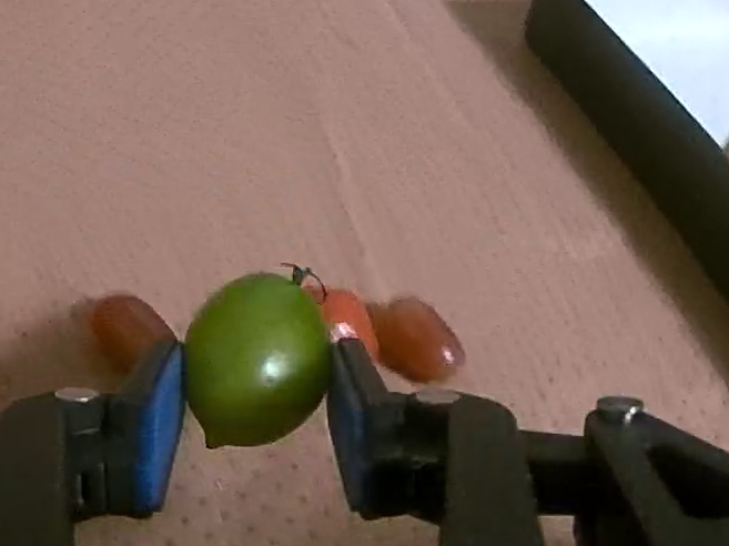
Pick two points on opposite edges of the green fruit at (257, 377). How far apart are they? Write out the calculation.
True size ≈ 3.2 cm
Opposite edges: (252, 276), (261, 444)
Apparent size = sqrt((261 - 252)^2 + (444 - 276)^2) = 168 px
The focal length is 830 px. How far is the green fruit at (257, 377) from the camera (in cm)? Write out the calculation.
Depth = focal length * true size / apparent size = 830 * 3.2 / 168 = 15.8 cm
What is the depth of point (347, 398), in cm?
12.5
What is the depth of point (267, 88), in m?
0.318
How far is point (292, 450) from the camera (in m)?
0.206
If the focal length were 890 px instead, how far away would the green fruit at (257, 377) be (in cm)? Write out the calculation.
Depth = focal length * true size / apparent size = 890 * 3.2 / 168 = 17.0 cm
